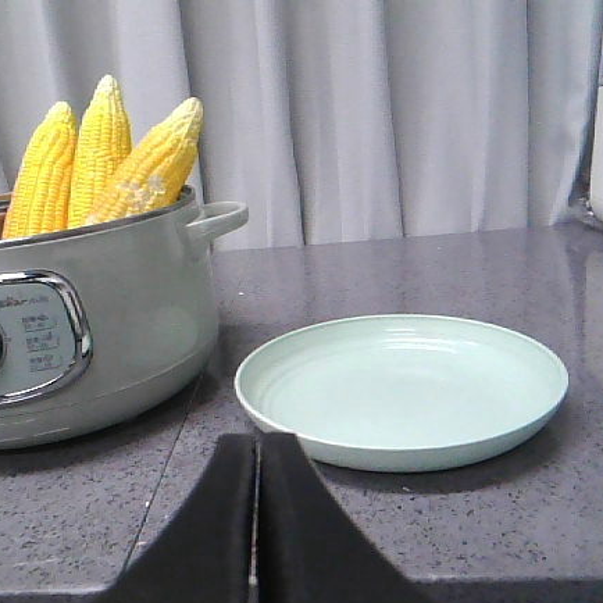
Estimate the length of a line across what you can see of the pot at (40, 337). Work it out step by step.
Actual span ≈ 12.1 cm
Edge pixels: (31, 237), (50, 441)
Span in pixels = √((50 - 31)² + (441 - 237)²) = 205 px
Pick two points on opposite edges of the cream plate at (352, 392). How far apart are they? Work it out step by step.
Actual span ≈ 18.6 cm
Edge pixels: (236, 392), (564, 392)
Span in pixels = 564 - 236 = 328 px
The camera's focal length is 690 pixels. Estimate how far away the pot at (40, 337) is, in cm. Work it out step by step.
Depth = focal length · actual span / span in pixels = 690 · 12.1 / 205 = 40.7 cm
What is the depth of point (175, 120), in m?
0.493
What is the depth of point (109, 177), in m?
0.529
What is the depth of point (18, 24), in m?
0.855
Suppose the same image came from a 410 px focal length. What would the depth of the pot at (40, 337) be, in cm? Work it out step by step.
Depth = focal length · actual span / span in pixels = 410 · 12.1 / 205 = 24.2 cm
